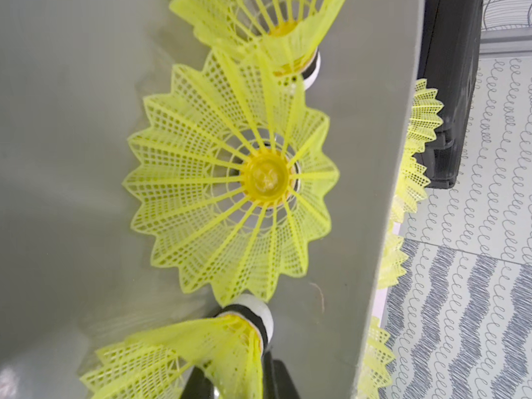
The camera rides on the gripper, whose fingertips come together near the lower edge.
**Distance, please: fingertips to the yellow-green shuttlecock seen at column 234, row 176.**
That's about 6.4 centimeters.

